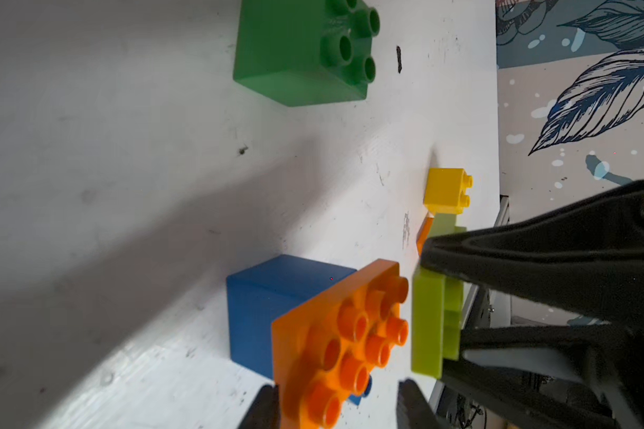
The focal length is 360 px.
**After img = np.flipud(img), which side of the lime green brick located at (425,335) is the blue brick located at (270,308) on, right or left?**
left

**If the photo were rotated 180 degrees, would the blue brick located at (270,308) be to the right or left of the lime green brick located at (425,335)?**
right

